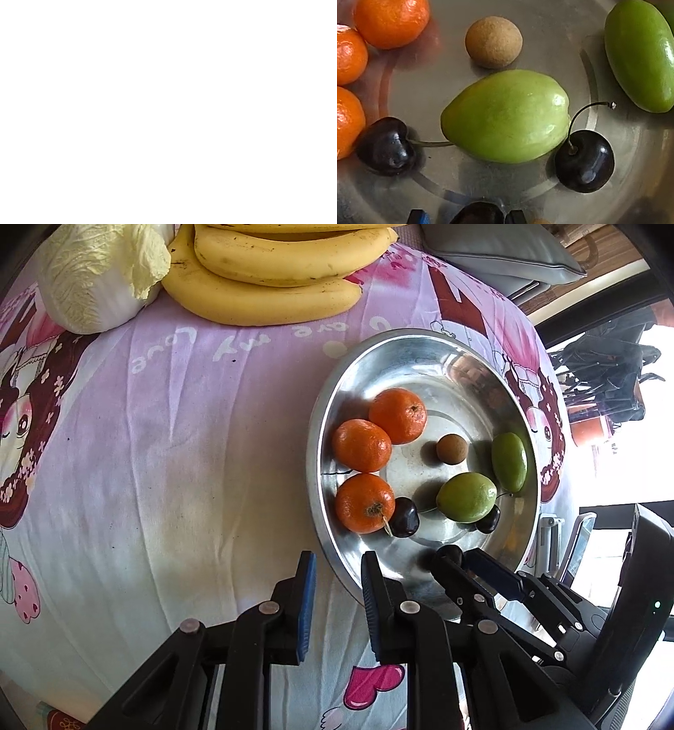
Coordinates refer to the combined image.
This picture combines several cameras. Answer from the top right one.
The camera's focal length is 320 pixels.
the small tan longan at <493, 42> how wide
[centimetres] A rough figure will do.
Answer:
That'd be about 3 centimetres.
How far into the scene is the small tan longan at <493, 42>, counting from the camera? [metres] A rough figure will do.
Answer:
It's roughly 0.14 metres from the lens.
